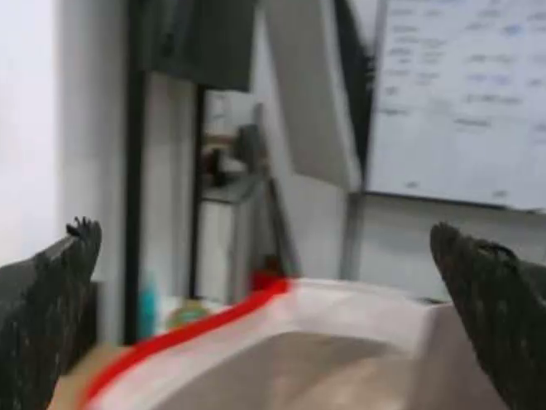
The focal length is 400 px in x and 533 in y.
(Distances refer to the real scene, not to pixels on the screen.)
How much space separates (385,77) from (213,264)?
57.69 inches

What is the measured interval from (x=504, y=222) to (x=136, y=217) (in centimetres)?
262.1

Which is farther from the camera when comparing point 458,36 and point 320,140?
point 458,36

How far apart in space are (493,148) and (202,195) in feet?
6.624

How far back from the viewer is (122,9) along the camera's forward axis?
0.894m

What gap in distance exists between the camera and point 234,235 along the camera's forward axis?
6.628ft

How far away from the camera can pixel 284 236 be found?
112.39 inches

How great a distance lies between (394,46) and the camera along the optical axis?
2.613 meters

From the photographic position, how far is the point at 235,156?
2.464 metres

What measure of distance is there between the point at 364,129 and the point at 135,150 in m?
1.323

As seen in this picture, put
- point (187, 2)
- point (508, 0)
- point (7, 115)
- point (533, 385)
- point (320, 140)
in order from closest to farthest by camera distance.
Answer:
point (533, 385) < point (7, 115) < point (187, 2) < point (320, 140) < point (508, 0)

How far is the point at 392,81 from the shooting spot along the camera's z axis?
2.646 metres

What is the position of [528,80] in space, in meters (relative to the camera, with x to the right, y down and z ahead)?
(1.497, -0.545, 2.555)

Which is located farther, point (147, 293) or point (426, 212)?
point (426, 212)

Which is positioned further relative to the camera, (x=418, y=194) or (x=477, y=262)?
(x=418, y=194)

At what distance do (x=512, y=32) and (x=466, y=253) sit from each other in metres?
2.854

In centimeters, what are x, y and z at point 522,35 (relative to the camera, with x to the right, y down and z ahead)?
(143.7, -73.4, 251.7)

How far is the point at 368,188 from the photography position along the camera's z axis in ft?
9.051

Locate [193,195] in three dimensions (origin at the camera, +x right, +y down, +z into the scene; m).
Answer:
(-0.285, -0.025, 1.404)

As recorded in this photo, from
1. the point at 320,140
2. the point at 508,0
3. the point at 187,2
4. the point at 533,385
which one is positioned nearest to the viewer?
the point at 533,385

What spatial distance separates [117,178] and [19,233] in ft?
0.809

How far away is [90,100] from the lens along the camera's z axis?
0.818 meters

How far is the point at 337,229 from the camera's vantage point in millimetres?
2923
